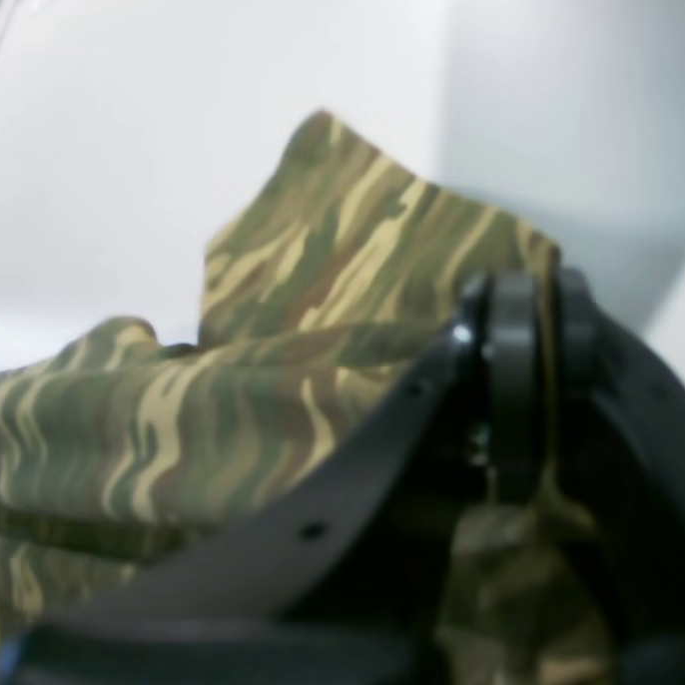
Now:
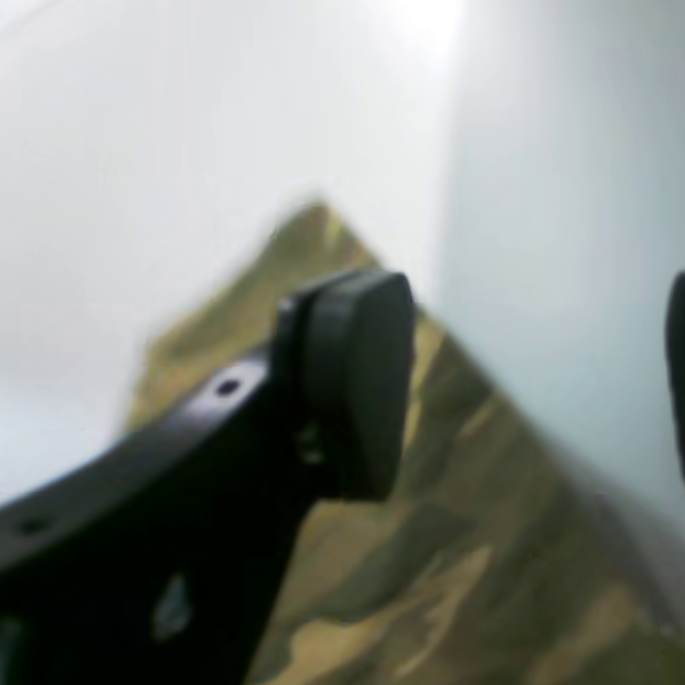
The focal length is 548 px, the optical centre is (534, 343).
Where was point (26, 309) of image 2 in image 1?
[99, 232]
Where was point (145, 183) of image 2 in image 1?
[184, 115]
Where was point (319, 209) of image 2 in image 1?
[323, 119]
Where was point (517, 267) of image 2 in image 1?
[488, 155]
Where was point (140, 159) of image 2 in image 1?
[179, 94]
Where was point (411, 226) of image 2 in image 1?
[402, 129]
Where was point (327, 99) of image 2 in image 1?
[329, 23]
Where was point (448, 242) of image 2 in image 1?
[432, 139]
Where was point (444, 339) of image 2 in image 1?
[430, 221]
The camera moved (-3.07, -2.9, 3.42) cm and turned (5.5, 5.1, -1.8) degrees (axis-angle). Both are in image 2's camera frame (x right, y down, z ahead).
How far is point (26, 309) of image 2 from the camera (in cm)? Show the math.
Same point in image 1: (99, 232)
Lens distortion: small
Without the rotation = (99, 232) rotated by (-5.5, -5.1, 1.8) degrees = (25, 264)
Shift in y = 264 − 309 = -45 px
Pixels from centre = 264 − 343 = -79 px
Depth = (focal length × move down − pixels from centre × move ahead) ÷ shift = (548 × (-2.9) − (-79) × 3.42) ÷ (-45) = (-1589.2 − (-270.18)) ÷ (-45) = -1319.02 ÷ (-45) = 29.3 cm
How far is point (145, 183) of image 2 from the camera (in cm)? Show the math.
Same point in image 1: (184, 115)
Lens distortion: small
Without the rotation = (184, 115) rotated by (-5.5, -5.1, 1.8) degrees = (133, 151)
Shift in y = 151 − 183 = -32 px
Pixels from centre = 151 − 343 = -192 px
Depth = (focal length × move down − pixels from centre × move ahead) ÷ shift = (548 × (-2.9) − (-192) × 3.42) ÷ (-32) = (-1589.2 − (-656.64)) ÷ (-32) = -932.56 ÷ (-32) = 29.1 cm
